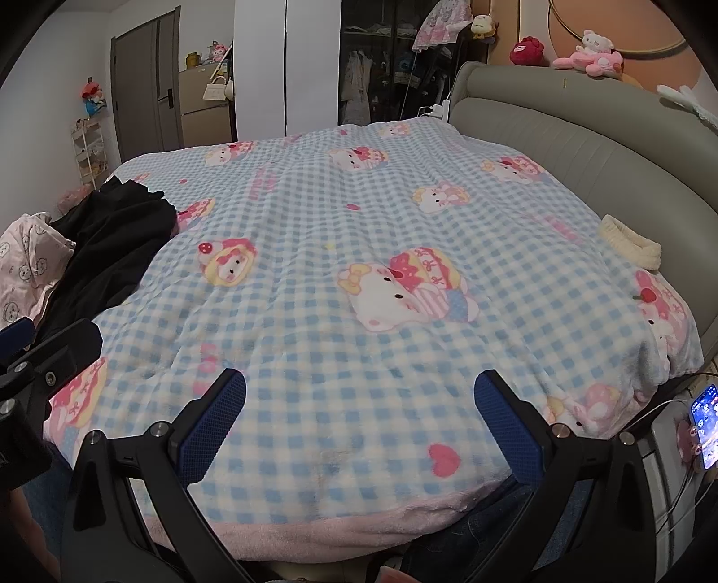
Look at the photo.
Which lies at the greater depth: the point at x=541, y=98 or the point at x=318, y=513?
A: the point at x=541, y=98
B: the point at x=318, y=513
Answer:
A
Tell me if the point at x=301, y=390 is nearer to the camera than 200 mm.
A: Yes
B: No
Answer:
B
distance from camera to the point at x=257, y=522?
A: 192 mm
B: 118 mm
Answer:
A
